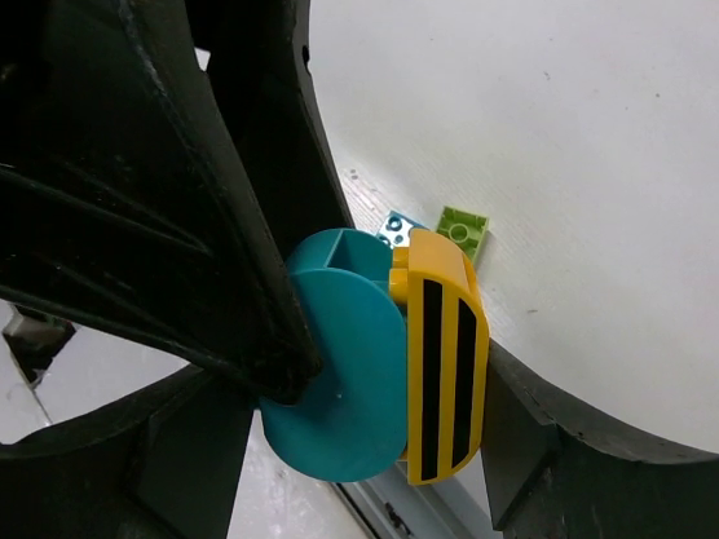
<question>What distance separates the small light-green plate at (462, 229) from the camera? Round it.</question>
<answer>34 centimeters</answer>
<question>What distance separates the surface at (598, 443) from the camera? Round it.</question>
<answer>7 centimeters</answer>
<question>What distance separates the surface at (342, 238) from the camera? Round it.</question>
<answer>13 centimeters</answer>
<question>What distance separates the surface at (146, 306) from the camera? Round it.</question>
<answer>11 centimeters</answer>
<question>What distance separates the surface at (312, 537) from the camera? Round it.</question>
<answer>32 centimeters</answer>
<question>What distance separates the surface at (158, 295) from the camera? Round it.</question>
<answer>11 centimeters</answer>
